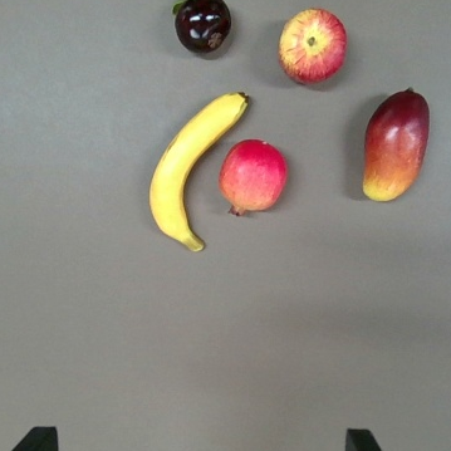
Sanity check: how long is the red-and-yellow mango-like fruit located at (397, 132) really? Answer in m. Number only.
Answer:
0.117
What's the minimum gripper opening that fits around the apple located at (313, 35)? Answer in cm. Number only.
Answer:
6.8
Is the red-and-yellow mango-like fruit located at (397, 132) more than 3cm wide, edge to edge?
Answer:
yes
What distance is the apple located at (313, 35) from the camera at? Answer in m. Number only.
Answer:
0.488
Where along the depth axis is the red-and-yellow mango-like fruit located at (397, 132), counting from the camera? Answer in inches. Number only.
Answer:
20.3
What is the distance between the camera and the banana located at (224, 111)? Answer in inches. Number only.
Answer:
21.4
